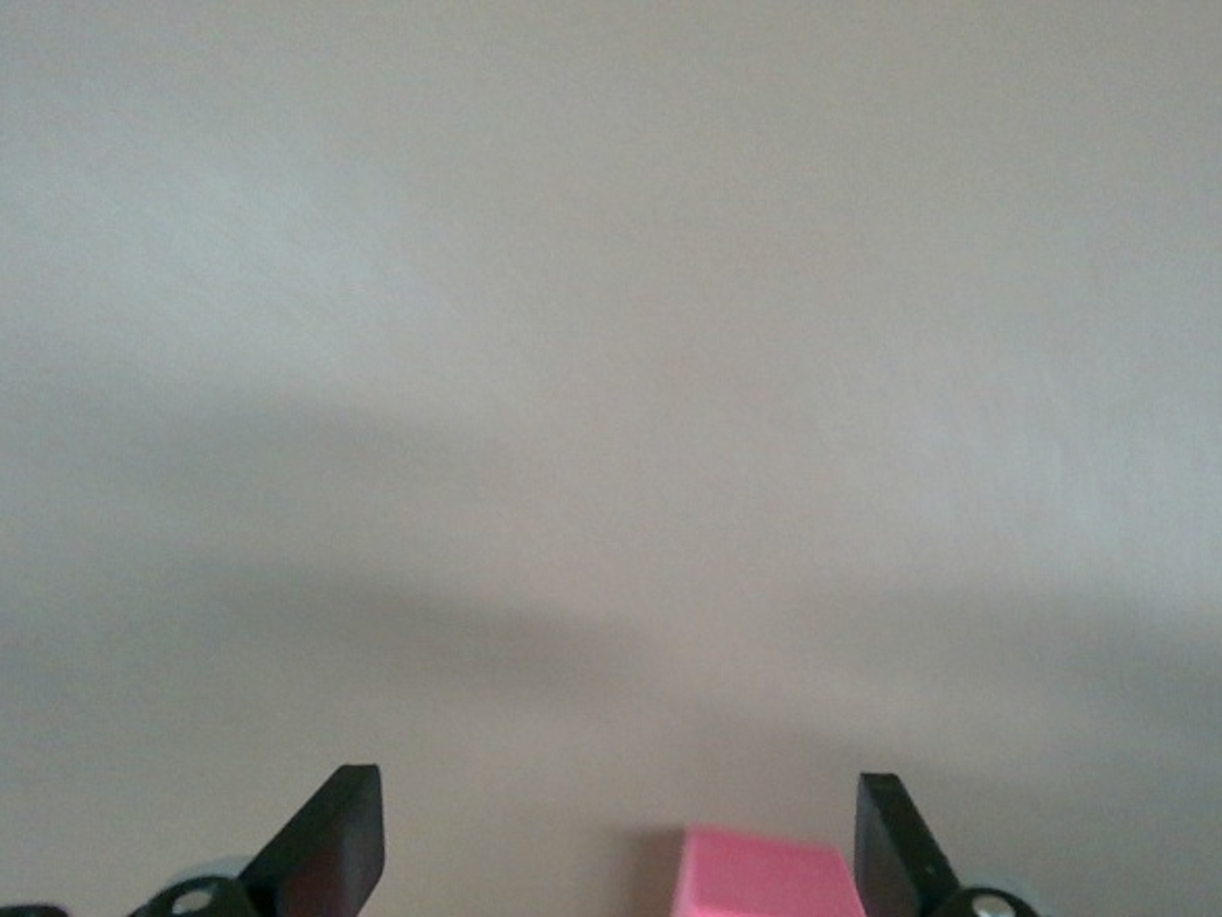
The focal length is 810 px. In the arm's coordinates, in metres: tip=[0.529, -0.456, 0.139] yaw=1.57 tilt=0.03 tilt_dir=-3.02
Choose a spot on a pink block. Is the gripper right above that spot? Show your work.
Pink block: at (767, 905)
Where the gripper would land: (646, 647)
Error right in the picture ~ 0.041 m
Error up in the picture ~ -0.079 m
Picture right, in the arm's axes = (cos(yaw), sin(yaw)) = (cos(1.57), sin(1.57)) = (0.001, 1.000)
Picture up, in the arm's axes = (-sin(yaw), cos(yaw)) = (-1.000, 0.001)
Move = error right * picture right + error up * picture up = 0.041 * (0.001, 1.000) + (-0.079) * (-1.000, 0.001) = (0.079, 0.041) m
Target = tip + move = (0.529, -0.456) + (0.079, 0.041) = (0.608, -0.415) m
Distance to move = sqrt(0.079**2 + 0.041**2) = 0.089 m
Lined up (within 0.02 m)? 0.089 >= 0.02, so no
